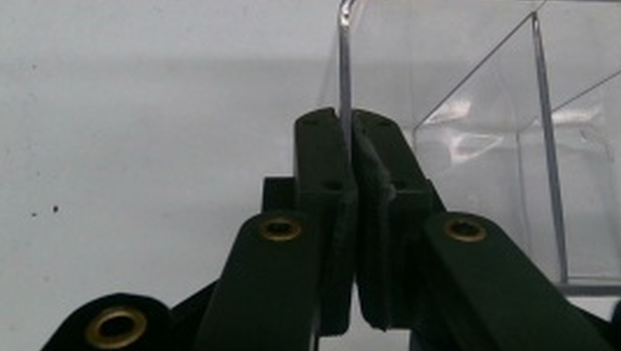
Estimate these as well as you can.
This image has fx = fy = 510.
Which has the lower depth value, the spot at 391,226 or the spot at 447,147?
spot at 391,226
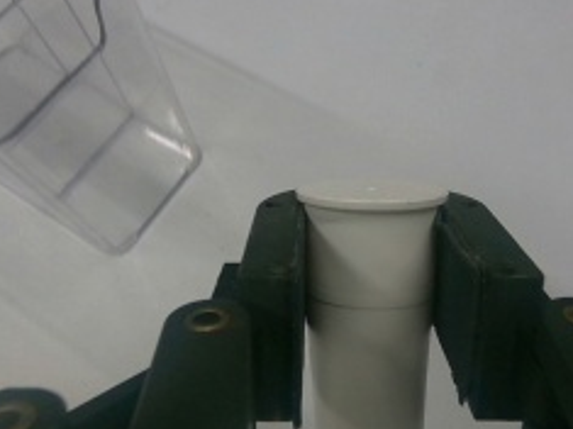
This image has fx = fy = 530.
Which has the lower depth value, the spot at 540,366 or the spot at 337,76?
spot at 540,366
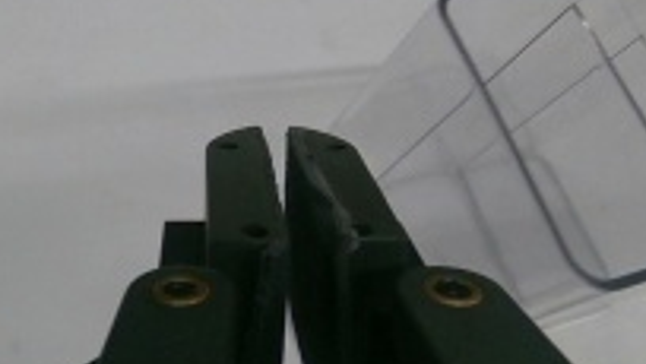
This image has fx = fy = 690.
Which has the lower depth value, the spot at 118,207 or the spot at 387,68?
spot at 387,68
